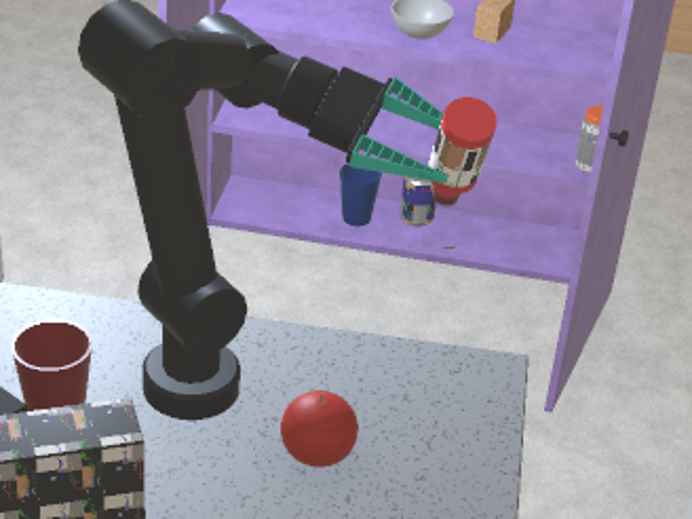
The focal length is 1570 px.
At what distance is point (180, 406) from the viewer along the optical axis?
5.177 feet

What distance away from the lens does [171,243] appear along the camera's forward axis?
57.91 inches

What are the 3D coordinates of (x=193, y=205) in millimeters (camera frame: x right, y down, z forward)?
(-142, -50, 1455)

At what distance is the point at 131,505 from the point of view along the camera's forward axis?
138.0 cm

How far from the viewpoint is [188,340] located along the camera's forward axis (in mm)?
1526

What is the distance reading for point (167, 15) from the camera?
101.45 inches

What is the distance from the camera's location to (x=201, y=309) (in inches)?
59.59

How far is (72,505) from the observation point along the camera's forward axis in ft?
4.461

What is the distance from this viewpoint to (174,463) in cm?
154.2

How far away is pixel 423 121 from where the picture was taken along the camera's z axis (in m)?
1.731
